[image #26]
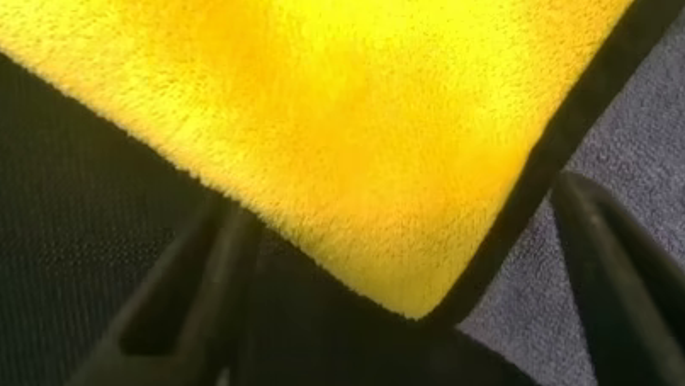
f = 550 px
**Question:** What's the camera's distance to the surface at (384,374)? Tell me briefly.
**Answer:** Approximately 159 mm.

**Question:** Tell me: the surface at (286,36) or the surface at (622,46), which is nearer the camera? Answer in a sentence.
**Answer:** It's the surface at (286,36).

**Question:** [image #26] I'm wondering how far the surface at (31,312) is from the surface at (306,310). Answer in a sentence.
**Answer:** They're about 70 mm apart.

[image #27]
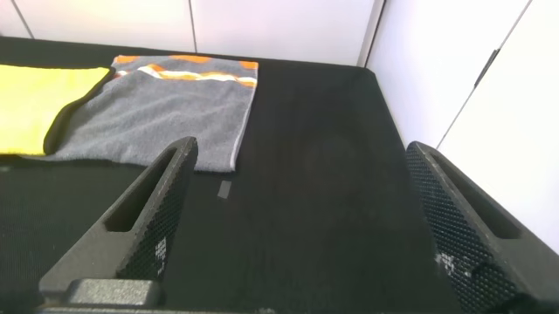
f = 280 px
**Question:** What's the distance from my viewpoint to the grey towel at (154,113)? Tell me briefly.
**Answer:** Roughly 500 mm from the viewpoint.

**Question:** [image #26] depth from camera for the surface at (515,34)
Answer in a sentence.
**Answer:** I'd estimate 137 mm.

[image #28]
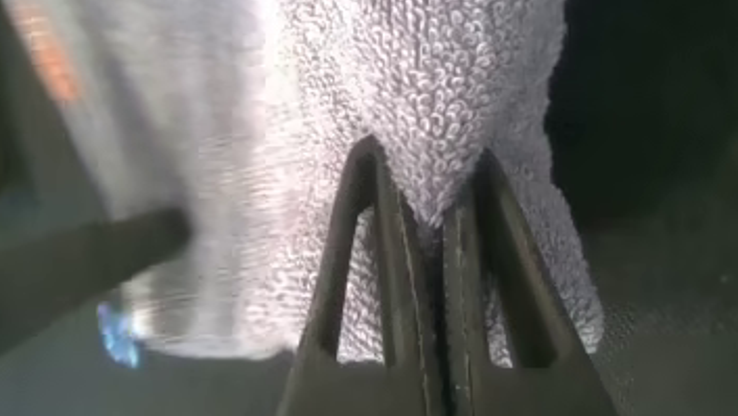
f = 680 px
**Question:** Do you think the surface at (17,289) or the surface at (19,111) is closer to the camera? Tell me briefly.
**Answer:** Looks like the surface at (17,289).

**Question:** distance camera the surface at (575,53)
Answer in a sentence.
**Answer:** It's about 165 mm away.

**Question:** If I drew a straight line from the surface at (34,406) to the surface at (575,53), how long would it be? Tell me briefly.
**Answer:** Approximately 341 mm.

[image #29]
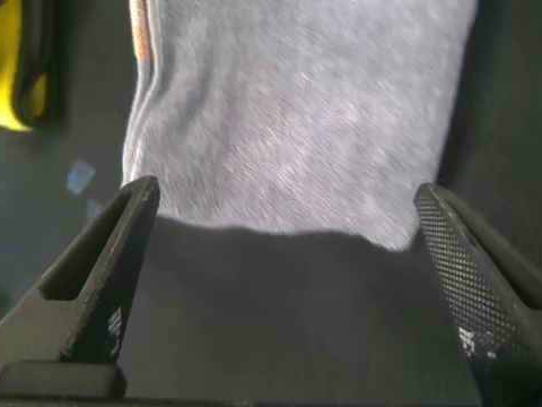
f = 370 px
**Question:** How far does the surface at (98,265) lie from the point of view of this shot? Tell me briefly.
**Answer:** Approximately 88 mm.

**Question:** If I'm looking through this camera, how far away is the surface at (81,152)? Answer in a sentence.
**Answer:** The surface at (81,152) sits about 296 mm away.

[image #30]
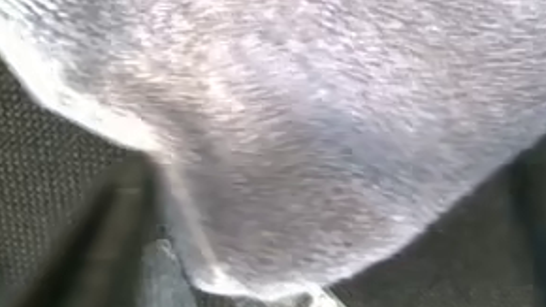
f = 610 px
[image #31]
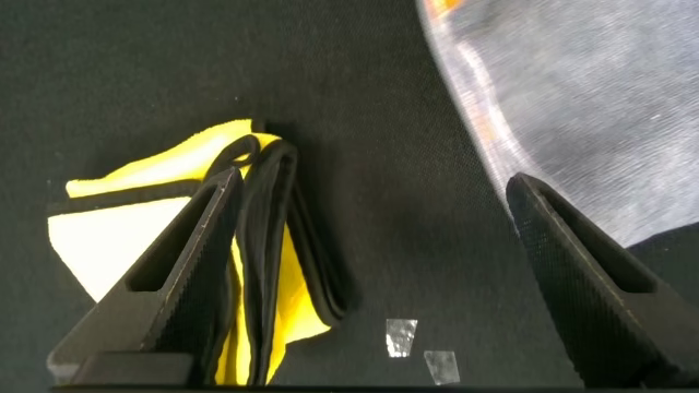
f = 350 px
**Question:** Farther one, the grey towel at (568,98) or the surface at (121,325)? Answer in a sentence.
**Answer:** The grey towel at (568,98) is the farther one.

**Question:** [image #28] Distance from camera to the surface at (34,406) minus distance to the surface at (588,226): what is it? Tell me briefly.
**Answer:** 190 mm farther.

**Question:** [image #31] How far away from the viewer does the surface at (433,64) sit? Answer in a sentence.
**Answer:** I'd estimate 212 mm.

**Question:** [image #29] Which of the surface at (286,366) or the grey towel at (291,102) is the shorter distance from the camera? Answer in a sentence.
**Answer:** The grey towel at (291,102) is closer to the camera.

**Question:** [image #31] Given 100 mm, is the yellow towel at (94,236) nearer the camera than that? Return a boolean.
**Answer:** False

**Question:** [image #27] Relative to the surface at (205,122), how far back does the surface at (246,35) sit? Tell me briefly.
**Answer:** 182 mm behind.

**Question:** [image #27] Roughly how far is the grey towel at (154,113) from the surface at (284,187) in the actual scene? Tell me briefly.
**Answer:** Somewhere around 273 mm.

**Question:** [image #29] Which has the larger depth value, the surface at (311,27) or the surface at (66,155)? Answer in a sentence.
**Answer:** The surface at (66,155) lies farther out.

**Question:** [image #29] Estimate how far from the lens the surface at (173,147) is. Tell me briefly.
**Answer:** Looks like 252 mm.

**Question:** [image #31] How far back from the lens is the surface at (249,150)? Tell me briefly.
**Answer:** Depth: 172 mm.

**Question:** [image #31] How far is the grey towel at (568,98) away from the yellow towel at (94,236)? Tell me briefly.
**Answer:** About 282 mm apart.

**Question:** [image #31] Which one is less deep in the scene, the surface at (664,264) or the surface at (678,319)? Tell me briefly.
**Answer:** Going with the surface at (678,319).

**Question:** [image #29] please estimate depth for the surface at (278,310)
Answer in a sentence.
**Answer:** Its depth is about 263 mm.

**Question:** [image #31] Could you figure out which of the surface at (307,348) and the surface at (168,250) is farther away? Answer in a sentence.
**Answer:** I'd go with the surface at (307,348).

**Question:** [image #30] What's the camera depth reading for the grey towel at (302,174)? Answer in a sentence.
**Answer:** The grey towel at (302,174) sits about 110 mm away.

